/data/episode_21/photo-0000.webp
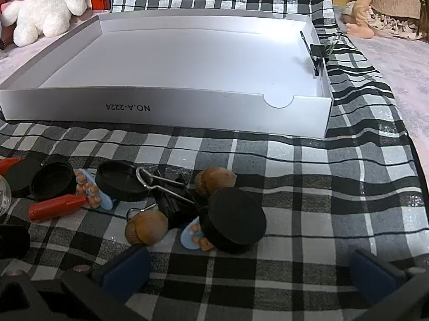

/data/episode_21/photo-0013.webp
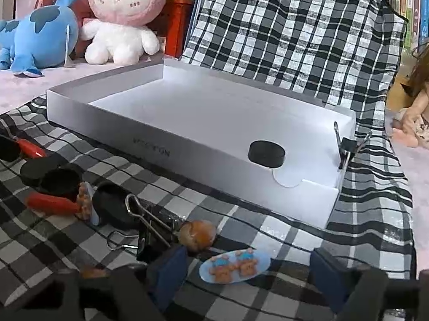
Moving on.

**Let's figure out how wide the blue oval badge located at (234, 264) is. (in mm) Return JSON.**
{"estimate_mm": 17}

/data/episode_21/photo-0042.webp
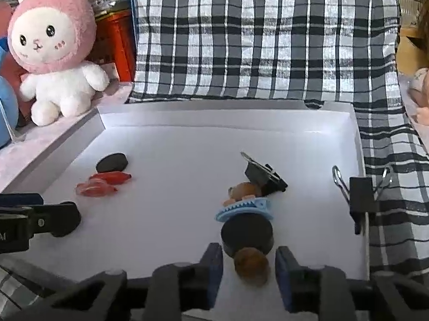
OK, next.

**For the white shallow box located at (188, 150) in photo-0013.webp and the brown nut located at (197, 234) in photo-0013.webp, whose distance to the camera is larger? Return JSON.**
{"estimate": "white shallow box"}

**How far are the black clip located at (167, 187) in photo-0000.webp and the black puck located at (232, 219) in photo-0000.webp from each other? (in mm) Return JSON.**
{"estimate_mm": 44}

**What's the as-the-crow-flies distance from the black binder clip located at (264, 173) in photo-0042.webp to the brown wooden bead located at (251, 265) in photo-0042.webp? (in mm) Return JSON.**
{"estimate_mm": 83}

